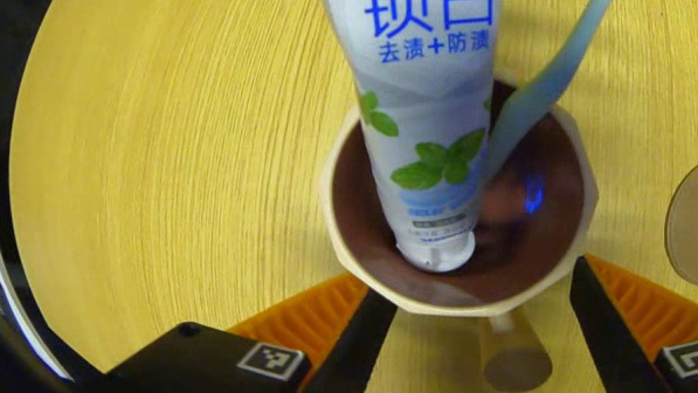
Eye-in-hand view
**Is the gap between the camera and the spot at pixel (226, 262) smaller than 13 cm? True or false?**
False

